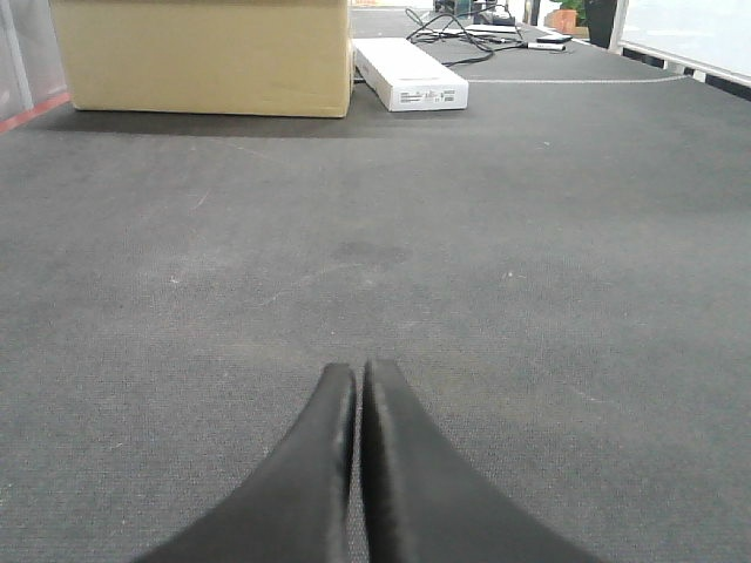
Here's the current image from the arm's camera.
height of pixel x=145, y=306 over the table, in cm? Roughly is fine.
0
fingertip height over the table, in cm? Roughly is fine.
16
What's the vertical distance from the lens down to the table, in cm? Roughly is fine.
24
